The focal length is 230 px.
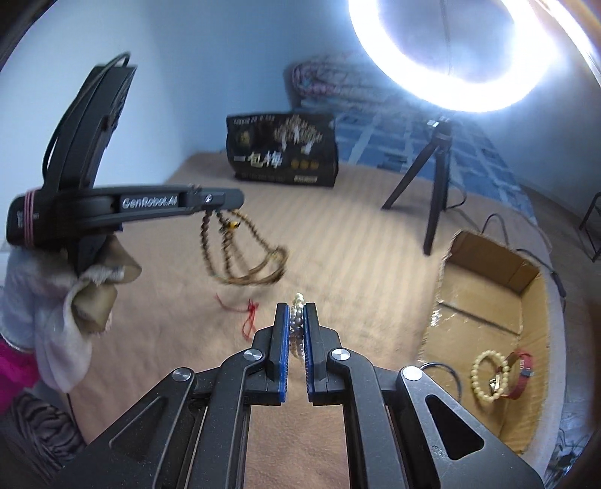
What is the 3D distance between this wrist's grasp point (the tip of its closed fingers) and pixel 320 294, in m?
0.167

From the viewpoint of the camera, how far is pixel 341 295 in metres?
0.288

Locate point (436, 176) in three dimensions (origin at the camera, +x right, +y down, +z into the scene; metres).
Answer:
(0.203, -0.106, 0.277)

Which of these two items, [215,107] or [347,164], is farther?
[215,107]

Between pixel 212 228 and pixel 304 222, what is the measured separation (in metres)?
0.170

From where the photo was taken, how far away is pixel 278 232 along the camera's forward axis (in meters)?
0.381

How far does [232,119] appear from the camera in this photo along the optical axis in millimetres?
423

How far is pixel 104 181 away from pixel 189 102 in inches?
13.62

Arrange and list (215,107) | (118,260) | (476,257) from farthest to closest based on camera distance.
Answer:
(215,107) → (476,257) → (118,260)

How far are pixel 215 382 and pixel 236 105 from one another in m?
0.904

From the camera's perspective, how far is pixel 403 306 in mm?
264

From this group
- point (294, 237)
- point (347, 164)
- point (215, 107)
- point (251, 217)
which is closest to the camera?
point (294, 237)

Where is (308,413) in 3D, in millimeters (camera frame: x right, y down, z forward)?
(13, 167, 192)

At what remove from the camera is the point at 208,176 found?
0.549 meters

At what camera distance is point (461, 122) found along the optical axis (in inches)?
34.16

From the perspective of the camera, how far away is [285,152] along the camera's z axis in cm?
43.4

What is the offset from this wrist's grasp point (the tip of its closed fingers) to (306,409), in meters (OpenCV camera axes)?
(0.010, 0.127, 0.066)

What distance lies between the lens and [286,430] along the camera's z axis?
0.181 meters

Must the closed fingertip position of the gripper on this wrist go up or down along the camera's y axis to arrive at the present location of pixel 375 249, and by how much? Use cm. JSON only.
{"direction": "up", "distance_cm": 3.6}

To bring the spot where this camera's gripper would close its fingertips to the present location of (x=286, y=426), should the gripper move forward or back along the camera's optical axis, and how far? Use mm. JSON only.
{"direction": "forward", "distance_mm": 55}

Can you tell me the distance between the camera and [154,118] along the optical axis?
1.535ft

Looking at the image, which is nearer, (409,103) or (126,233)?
(126,233)

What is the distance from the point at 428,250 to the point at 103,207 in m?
0.380

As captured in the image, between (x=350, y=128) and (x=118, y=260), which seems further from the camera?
(x=350, y=128)

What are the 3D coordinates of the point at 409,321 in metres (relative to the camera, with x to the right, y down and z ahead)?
(0.139, 0.087, 0.248)

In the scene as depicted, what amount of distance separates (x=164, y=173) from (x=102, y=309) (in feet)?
1.961

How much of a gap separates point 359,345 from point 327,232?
0.618ft
